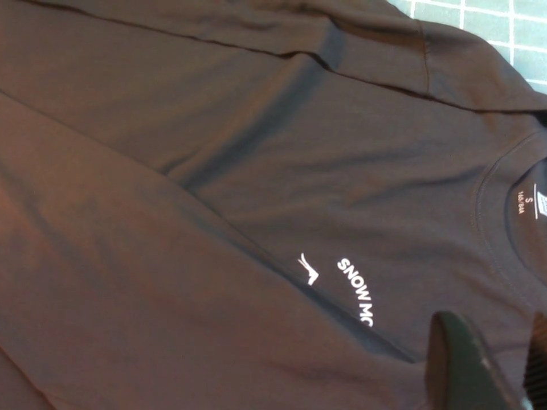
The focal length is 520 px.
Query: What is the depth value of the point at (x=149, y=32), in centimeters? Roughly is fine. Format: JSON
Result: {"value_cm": 48}
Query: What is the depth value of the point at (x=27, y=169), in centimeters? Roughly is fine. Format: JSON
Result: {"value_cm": 42}
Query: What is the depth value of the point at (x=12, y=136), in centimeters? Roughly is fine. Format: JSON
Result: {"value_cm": 44}
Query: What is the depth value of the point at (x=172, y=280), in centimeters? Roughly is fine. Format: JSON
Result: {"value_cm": 37}
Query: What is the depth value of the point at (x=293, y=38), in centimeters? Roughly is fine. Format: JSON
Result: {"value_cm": 47}
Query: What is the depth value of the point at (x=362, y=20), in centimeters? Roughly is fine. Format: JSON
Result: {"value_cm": 47}
